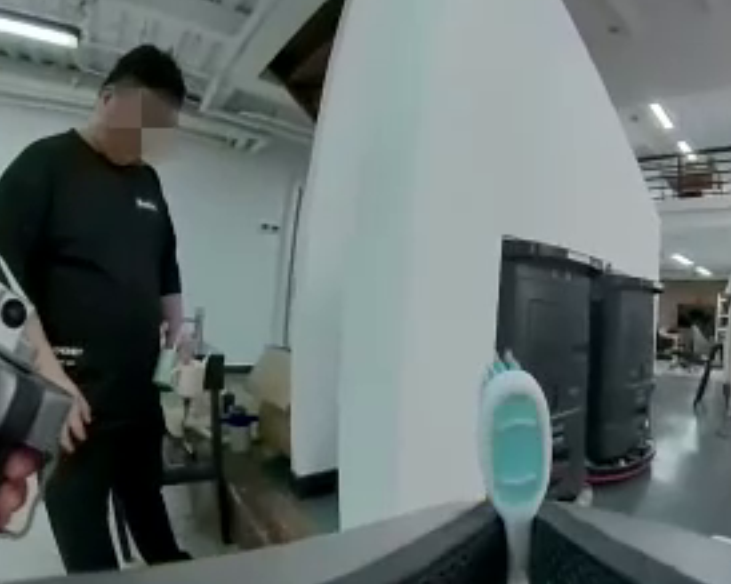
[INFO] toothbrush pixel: (516, 441)
